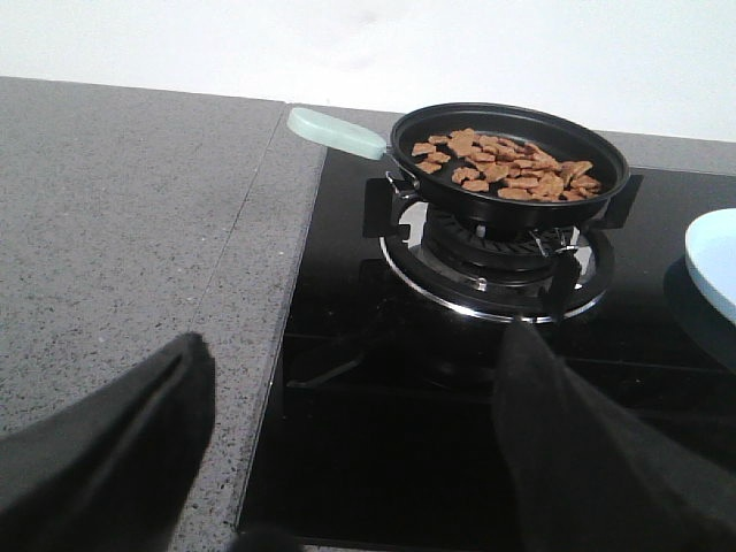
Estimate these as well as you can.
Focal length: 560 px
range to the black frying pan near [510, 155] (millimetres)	419
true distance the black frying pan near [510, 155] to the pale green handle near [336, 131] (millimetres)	148
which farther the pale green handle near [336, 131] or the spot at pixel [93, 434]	pale green handle near [336, 131]
